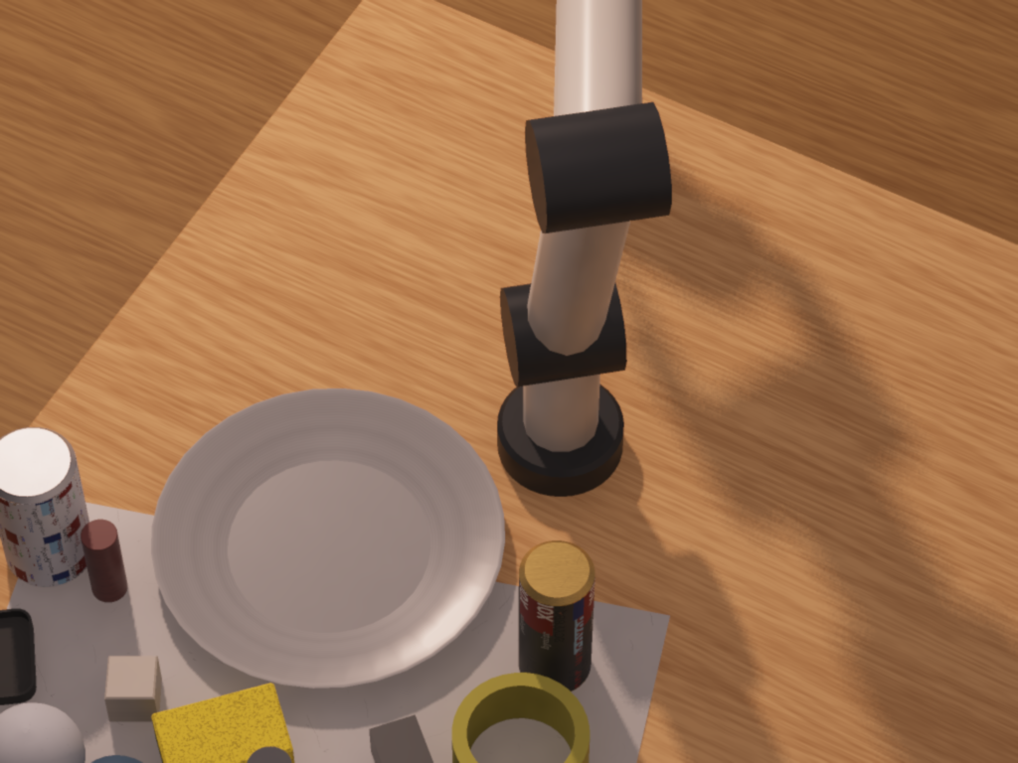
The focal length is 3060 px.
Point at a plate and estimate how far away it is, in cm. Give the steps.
Pixel: (327, 537)
Edges: (151, 538), (504, 538)
Apparent size = 504 − 151 = 353 px
Real size ≈ 26.2 cm
Depth = focal length × real size ÷ apparent size = 3060 × 26.2 ÷ 353 = 227.1 cm
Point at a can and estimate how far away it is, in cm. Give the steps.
Pixel: (556, 612)
Edges: (519, 615), (593, 616)
Apparent size = √((593 − 519)² + (616 − 615)²) = 74 px
Real size ≈ 5.1 cm
Depth = focal length × real size ÷ apparent size = 3060 × 5.1 ÷ 74 = 210.9 cm
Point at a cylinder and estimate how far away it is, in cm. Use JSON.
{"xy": [103, 560], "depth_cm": 221.5}
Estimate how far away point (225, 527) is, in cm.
229.5
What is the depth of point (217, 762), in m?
2.149
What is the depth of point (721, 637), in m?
2.248
